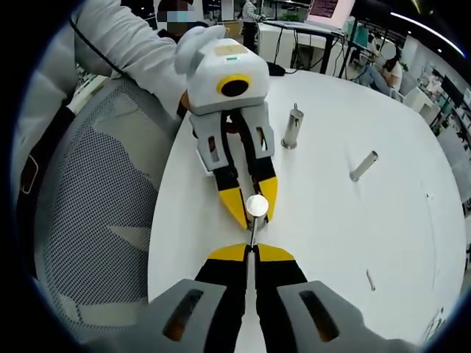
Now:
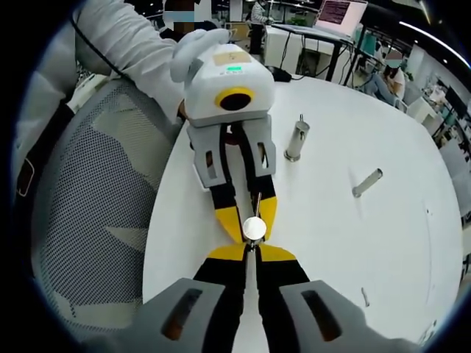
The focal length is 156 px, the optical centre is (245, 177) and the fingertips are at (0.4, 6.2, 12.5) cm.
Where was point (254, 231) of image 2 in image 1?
[257, 207]
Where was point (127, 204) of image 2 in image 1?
[130, 202]
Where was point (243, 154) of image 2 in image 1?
[242, 140]
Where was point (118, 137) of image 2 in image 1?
[119, 137]
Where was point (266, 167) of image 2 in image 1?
[265, 150]
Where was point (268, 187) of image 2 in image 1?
[268, 168]
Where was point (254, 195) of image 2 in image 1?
[255, 178]
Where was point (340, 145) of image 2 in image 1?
[335, 133]
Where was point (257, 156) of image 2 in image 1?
[256, 139]
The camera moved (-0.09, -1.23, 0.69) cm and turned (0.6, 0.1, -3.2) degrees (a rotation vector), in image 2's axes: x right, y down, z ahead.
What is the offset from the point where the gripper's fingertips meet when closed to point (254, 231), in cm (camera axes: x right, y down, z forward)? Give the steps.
Match in image 1: (257, 207)
Lens distortion: too large to triangulate
Depth ≈ 11.7 cm
Right of the camera ≈ 0.7 cm
Down from the camera ≈ 4.3 cm
Offset = (right, down, depth) - fingertips = (0.7, 4.3, 11.7) - (0.4, 6.2, 12.5) = (0.3, -1.9, -0.8) cm
Between the fingers? no
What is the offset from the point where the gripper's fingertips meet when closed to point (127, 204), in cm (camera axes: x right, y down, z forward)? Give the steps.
Match in image 1: (130, 202)
Lens distortion: too large to triangulate
Depth ≈ 18.5 cm
Right of the camera ≈ -18.0 cm
Down from the camera ≈ 4.2 cm
Offset = (right, down, depth) - fingertips = (-18.0, 4.2, 18.5) - (0.4, 6.2, 12.5) = (-18.4, -2.0, 6.0) cm
Between the fingers? no
